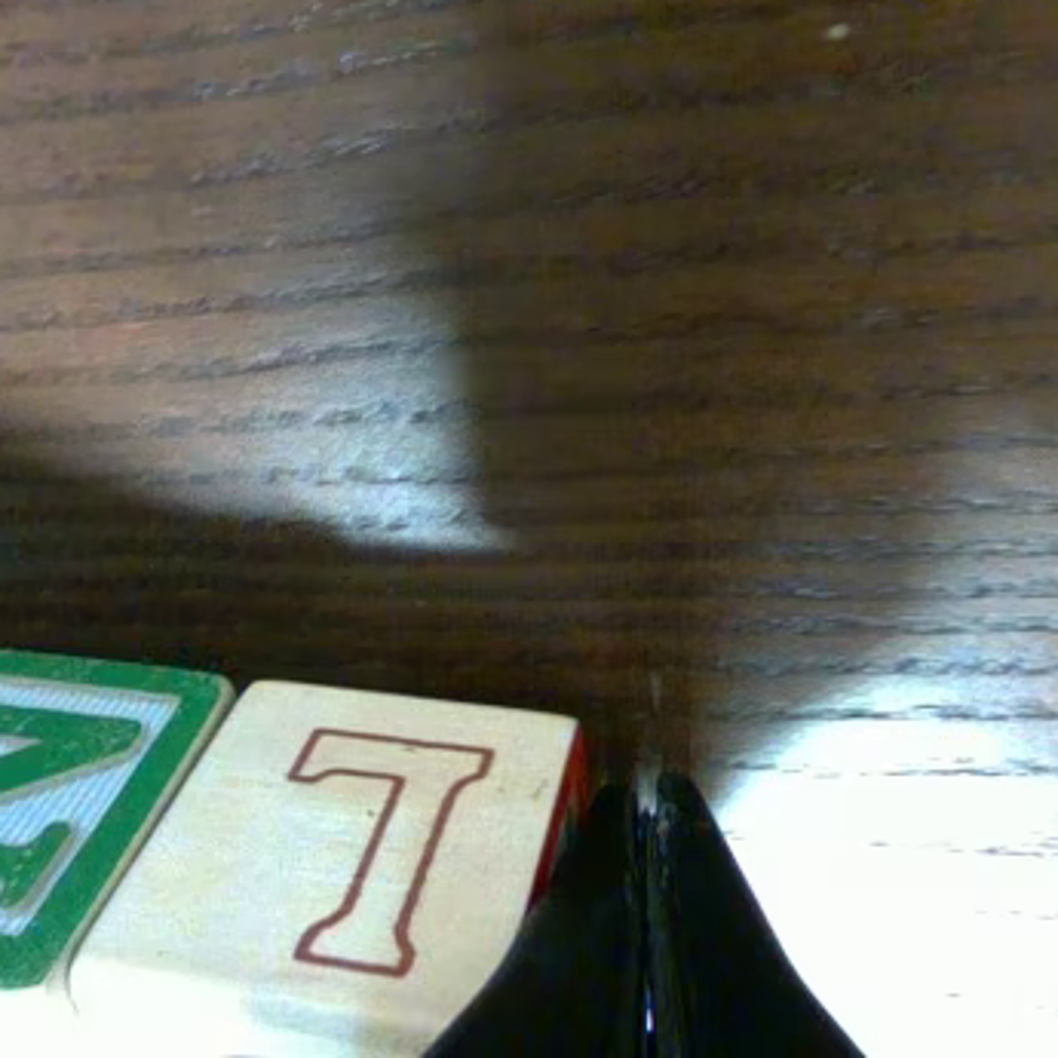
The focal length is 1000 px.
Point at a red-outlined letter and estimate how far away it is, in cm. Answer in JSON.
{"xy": [357, 939], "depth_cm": 7.2}
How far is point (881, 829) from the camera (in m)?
0.09
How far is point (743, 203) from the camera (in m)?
0.07
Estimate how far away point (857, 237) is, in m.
0.07
